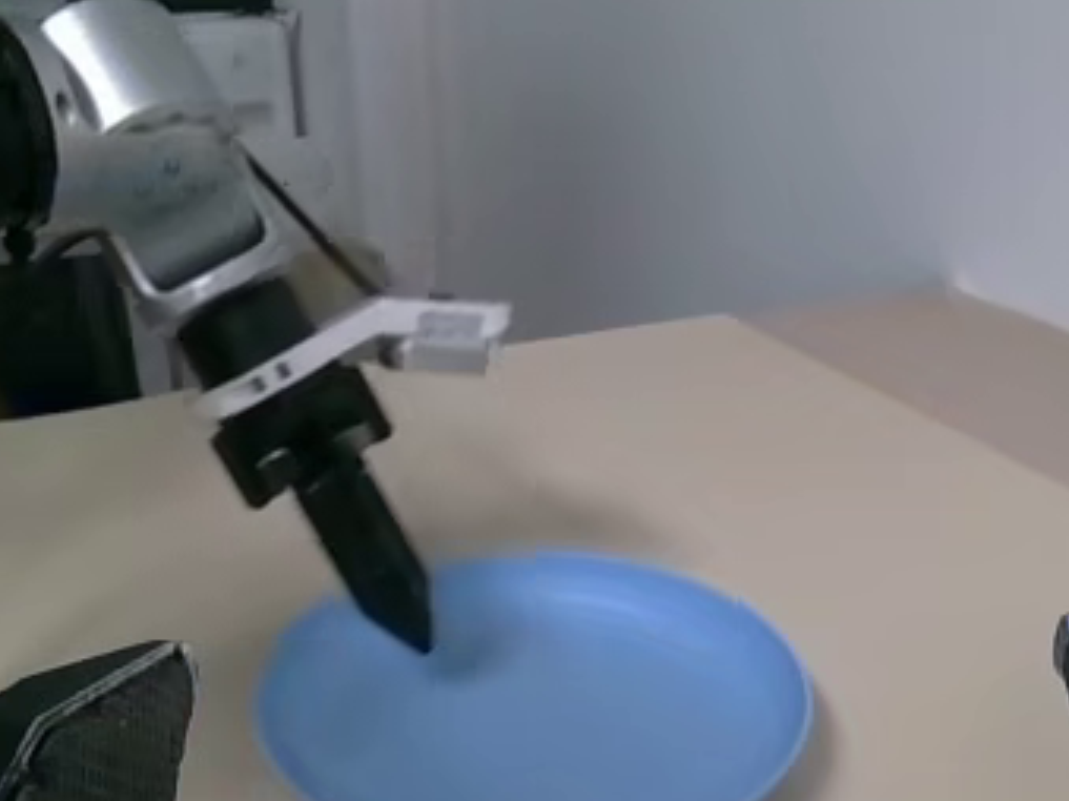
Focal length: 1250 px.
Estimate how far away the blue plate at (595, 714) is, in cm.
40.8
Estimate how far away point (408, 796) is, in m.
0.388
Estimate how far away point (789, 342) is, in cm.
81.2
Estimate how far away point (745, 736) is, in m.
0.409
